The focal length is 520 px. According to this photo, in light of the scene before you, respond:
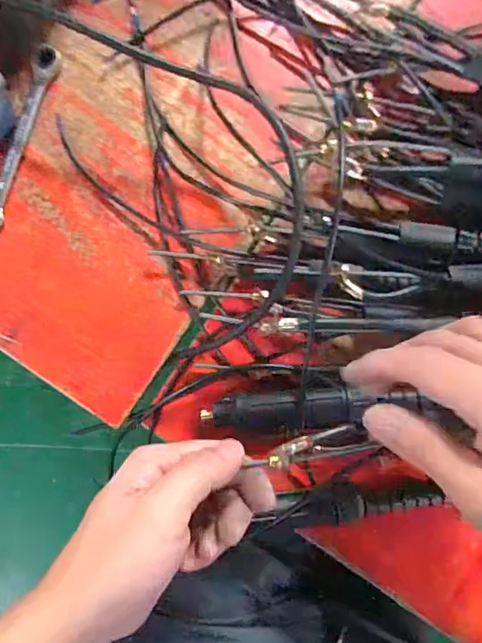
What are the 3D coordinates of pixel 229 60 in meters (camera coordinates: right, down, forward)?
(-0.013, -0.201, 0.438)

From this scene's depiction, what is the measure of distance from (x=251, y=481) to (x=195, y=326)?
145 millimetres

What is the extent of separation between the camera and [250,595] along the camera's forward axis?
1.286 feet

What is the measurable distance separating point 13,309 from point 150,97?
19.6cm

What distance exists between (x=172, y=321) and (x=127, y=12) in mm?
252

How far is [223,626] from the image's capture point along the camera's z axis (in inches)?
14.95

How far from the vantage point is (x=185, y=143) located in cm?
42.2

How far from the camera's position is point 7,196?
0.402m

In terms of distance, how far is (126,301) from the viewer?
1.302 ft

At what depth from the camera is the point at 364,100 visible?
1.381 ft

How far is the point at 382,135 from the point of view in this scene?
1.334 ft

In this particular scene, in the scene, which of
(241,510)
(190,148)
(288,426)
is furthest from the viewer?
(190,148)

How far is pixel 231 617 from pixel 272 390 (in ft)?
0.601

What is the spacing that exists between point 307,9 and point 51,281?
0.284m

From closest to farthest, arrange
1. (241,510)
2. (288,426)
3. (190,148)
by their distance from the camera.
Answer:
1. (241,510)
2. (288,426)
3. (190,148)

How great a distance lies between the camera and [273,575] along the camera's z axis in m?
0.401

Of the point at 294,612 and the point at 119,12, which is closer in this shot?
the point at 294,612

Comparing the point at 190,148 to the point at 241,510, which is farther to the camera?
the point at 190,148

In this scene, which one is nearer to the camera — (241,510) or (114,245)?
(241,510)

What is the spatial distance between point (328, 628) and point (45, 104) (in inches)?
18.74

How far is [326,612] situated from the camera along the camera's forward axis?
408 mm

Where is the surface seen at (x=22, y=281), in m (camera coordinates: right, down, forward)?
(-0.172, -0.030, 0.393)

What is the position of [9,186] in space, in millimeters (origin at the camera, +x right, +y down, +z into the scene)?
(-184, -105, 403)
